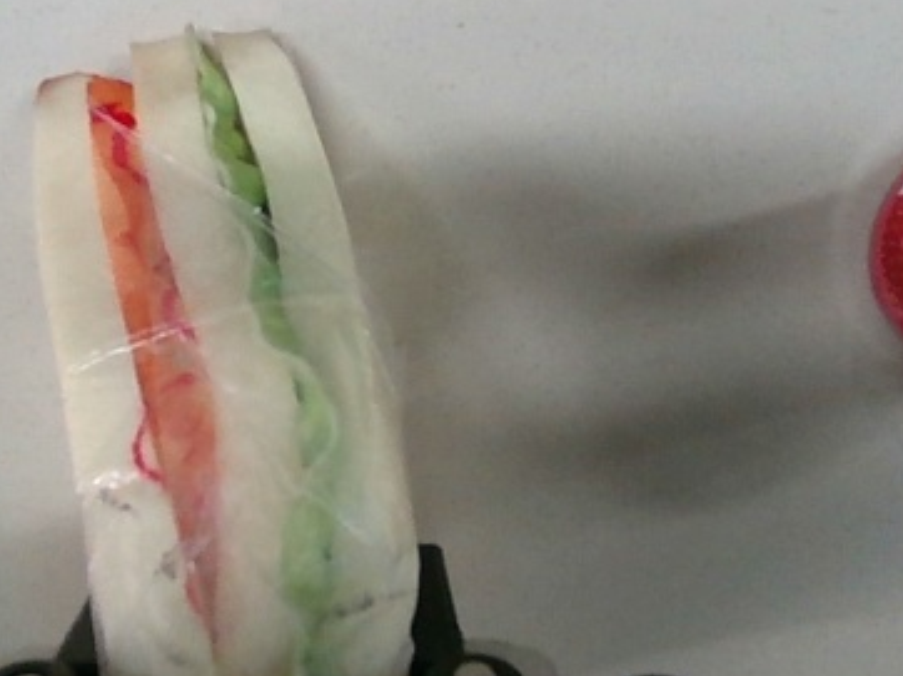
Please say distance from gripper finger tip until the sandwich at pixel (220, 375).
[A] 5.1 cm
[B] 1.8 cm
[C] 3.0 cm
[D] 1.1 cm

A

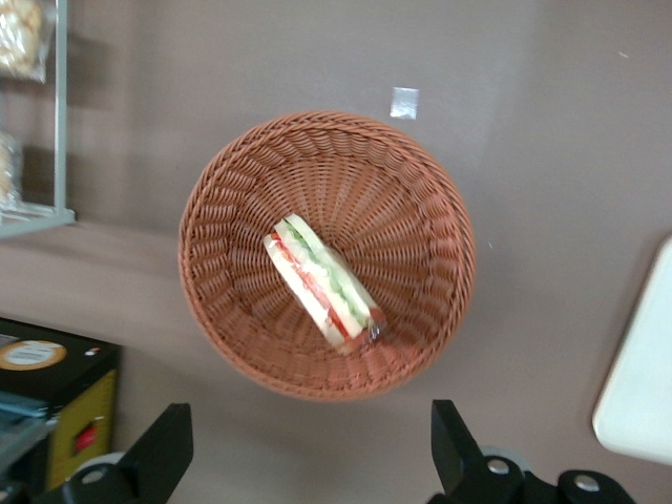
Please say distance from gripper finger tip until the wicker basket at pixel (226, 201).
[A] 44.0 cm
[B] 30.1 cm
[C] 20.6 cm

B

